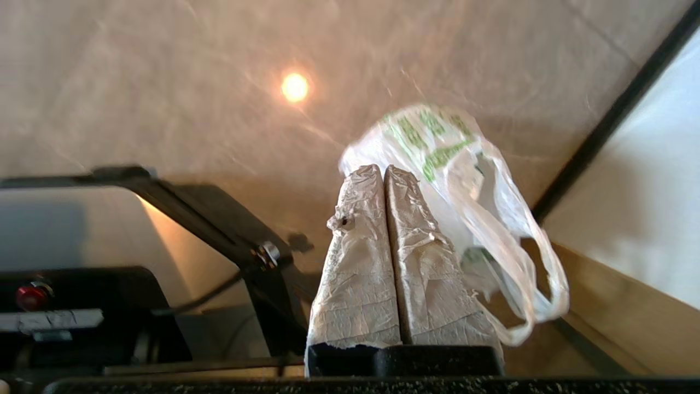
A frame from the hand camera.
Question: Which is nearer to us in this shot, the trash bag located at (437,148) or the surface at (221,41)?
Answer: trash bag located at (437,148)

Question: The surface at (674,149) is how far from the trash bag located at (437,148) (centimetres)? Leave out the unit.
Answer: 38.2

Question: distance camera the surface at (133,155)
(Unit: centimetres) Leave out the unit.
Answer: 61.2

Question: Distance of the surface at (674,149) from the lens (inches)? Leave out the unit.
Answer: 20.6

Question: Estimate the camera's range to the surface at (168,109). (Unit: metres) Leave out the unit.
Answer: 0.602

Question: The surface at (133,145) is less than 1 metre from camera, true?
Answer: yep

